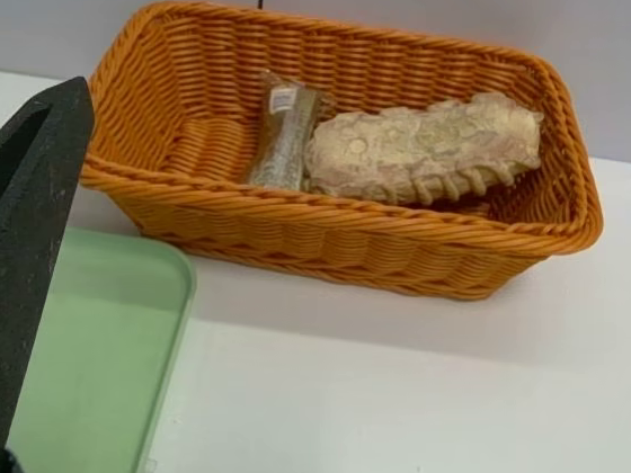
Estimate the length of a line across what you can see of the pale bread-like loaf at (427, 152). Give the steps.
Real span ≈ 14.3 cm
Endpoints: (307, 170), (539, 137)
Apparent span = √((539 - 307)² + (170 - 137)²) = 234 px
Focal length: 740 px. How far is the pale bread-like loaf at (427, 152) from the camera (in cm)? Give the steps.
Distance from the camera = focal length · real span / apparent span = 740 · 14.3 / 234 = 45.2 cm
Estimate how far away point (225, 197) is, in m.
0.367
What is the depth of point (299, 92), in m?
0.500
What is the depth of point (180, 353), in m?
0.398
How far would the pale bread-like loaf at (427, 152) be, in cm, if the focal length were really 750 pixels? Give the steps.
Distance from the camera = focal length · real span / apparent span = 750 · 14.3 / 234 = 45.8 cm
